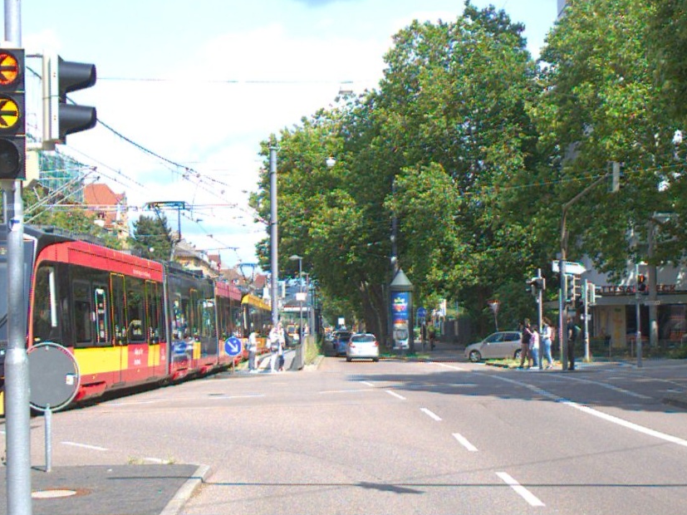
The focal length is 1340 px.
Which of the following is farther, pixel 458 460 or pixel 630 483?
pixel 458 460

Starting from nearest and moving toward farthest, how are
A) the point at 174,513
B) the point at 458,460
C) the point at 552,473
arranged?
1. the point at 174,513
2. the point at 552,473
3. the point at 458,460

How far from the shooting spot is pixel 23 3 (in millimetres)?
8865

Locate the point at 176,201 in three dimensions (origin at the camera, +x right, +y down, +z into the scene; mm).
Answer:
(-5588, -1772, 44936)

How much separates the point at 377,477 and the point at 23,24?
21.5ft

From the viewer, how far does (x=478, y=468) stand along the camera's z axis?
581 inches

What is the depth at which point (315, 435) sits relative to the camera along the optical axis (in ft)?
65.7

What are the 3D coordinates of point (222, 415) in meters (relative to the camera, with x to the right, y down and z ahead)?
(-2.20, 2.74, 24.29)

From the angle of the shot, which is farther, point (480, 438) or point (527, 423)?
point (527, 423)

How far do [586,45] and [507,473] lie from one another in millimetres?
49116

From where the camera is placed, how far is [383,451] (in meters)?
17.1

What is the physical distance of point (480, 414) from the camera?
80.1 feet

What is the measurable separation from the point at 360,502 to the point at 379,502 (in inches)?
9.9

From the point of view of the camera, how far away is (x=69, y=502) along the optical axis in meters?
11.3

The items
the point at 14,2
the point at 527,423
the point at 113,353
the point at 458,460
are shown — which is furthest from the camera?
the point at 113,353

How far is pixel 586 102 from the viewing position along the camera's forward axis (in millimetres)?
61112

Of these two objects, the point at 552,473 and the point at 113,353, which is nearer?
the point at 552,473

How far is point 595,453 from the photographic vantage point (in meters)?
16.7

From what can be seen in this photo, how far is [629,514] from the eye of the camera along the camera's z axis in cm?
1089

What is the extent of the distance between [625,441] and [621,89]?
146 feet

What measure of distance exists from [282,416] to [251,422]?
1.73m

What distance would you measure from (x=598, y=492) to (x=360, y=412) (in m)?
12.7

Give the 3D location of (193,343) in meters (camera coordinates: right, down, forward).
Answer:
(-4.96, 2.71, 44.24)
